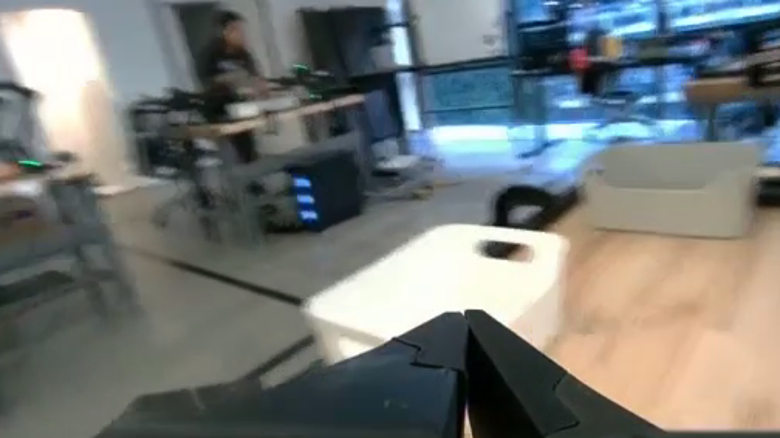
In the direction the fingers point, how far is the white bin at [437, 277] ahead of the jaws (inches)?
14.6 inches.

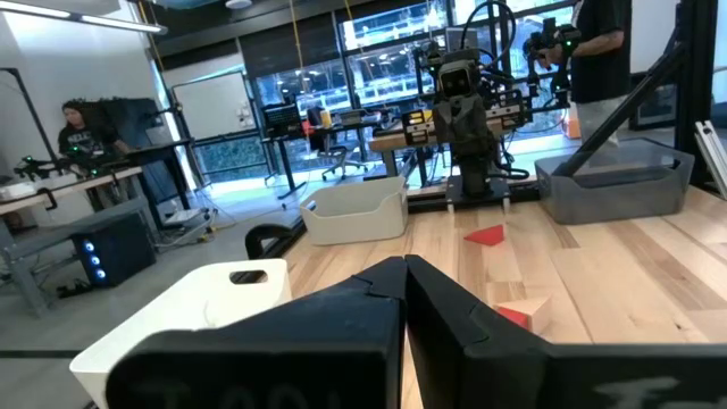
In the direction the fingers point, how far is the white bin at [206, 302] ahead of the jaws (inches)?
12.4 inches.

